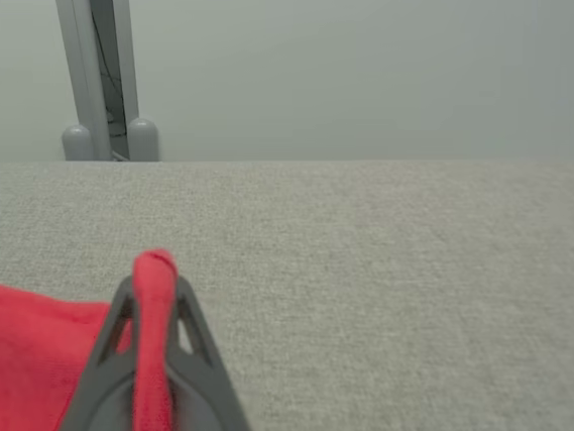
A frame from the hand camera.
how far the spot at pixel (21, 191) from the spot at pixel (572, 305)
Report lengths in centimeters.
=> 27.1
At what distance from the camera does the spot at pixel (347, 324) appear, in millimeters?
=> 195
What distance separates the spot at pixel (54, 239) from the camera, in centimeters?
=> 22.4
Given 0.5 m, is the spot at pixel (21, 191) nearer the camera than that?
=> yep
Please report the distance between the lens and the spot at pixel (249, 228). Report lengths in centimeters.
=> 24.6
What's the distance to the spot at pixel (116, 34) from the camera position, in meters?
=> 0.595
